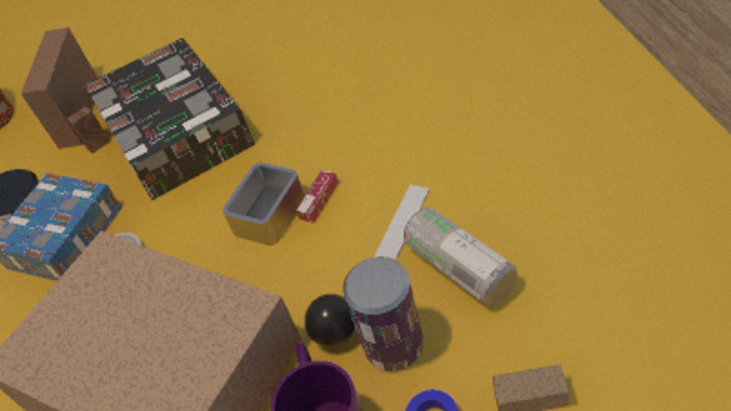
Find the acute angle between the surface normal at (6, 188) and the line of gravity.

0 degrees

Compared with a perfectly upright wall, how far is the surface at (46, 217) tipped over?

90 degrees

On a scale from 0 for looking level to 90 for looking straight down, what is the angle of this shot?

49 degrees

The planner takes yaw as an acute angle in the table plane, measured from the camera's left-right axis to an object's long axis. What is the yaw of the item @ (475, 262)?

48 degrees

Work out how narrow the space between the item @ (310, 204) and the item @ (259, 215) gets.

0.3 in

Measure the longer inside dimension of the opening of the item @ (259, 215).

3.1 in

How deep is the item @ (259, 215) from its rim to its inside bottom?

1.5 in

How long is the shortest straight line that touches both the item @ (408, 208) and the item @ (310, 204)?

3.7 in

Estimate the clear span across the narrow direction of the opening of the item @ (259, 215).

2.2 in

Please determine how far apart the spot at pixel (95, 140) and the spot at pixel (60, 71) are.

4.3 in

